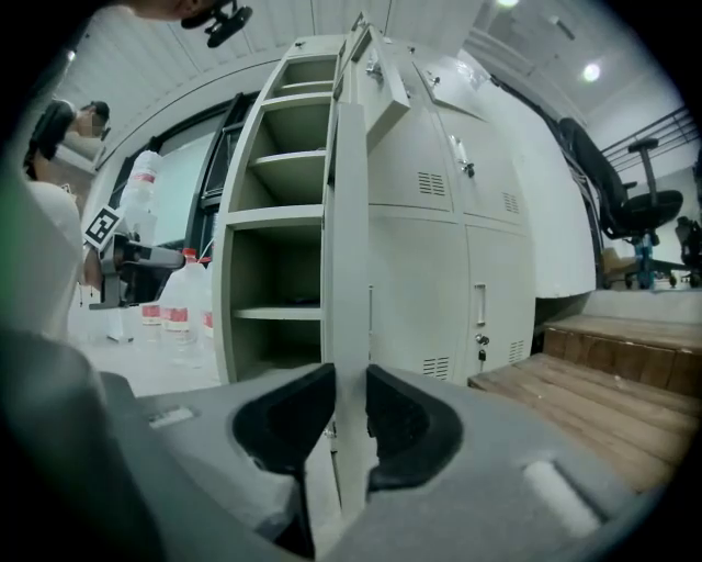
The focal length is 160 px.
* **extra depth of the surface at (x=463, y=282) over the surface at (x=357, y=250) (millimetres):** 242
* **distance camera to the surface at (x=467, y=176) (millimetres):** 361
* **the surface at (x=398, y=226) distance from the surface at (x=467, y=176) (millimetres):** 283
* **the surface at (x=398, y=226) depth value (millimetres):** 345
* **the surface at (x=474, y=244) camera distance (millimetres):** 353
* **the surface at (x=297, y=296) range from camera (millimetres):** 720
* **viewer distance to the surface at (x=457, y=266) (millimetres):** 348
